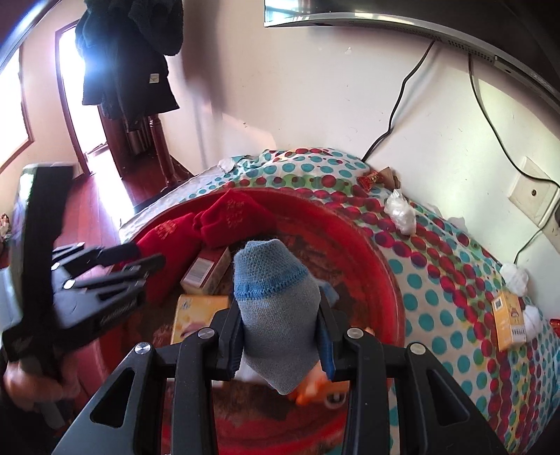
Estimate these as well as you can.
From where the picture was taken, the spot at <236, 247> is about 25.4 centimeters away.
Looking through the camera, the spot at <328, 152> is about 43.2 centimeters away.
The spot at <266, 112> has a depth from the camera of 56.4 centimeters.
In this image, the depth of the spot at <144, 317> is roughly 20.1 centimeters.
Of the spot at <421, 107> and the spot at <244, 397>, the lower depth value goes to the spot at <244, 397>.
